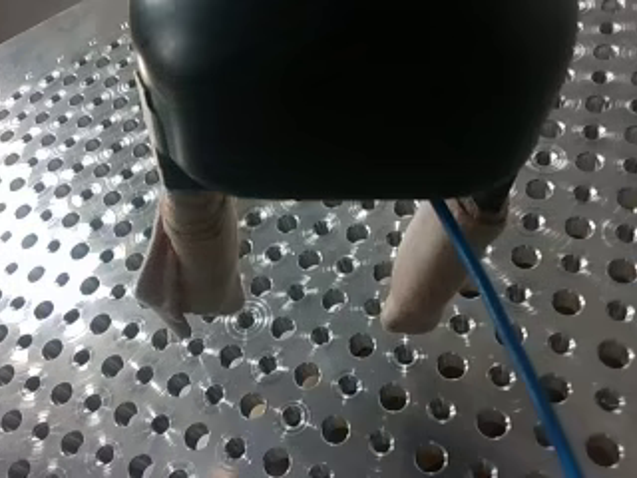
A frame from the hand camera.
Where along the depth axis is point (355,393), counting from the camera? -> Depth: 0.18 m.
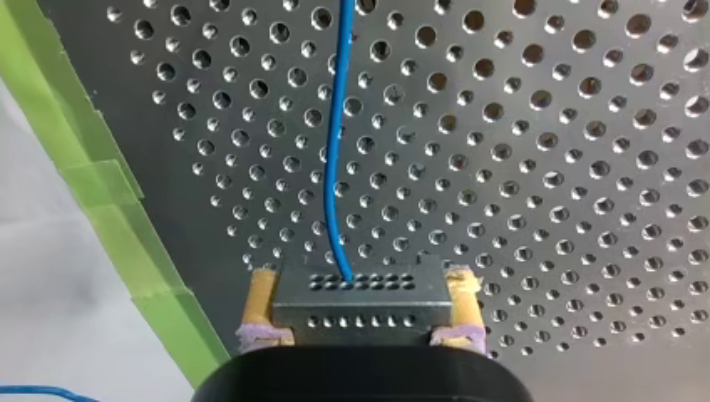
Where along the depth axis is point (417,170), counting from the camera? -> Depth: 0.25 m.
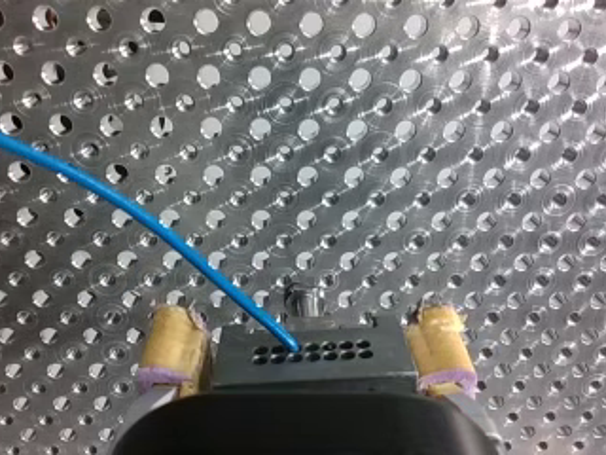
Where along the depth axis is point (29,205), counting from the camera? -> Depth: 0.28 m.
